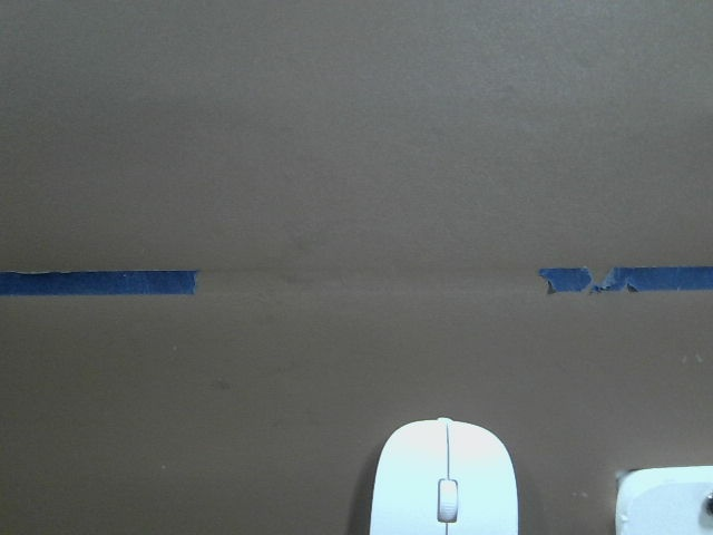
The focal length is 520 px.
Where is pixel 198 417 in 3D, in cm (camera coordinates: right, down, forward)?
(-6.6, 6.1, 21.5)

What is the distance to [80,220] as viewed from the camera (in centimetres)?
21.3

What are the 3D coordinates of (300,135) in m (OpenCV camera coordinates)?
(-0.023, -0.056, 0.214)

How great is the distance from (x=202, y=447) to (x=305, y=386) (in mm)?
50

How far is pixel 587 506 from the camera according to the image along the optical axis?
8.55 inches

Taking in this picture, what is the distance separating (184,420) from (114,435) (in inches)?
1.17

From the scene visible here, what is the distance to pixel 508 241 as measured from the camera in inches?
8.49

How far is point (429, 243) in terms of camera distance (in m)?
0.21

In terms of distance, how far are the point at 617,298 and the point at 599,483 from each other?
0.256ft

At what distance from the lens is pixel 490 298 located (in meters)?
0.22

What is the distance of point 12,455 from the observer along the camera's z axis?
0.703 feet

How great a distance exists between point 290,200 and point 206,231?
0.121 ft

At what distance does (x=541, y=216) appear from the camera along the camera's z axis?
0.22 meters

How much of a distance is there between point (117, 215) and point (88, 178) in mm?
19

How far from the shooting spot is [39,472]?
0.21 metres

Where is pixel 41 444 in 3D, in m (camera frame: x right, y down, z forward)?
(-0.131, 0.072, 0.214)

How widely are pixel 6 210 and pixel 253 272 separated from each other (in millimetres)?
105

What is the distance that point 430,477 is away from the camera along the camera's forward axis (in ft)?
0.65
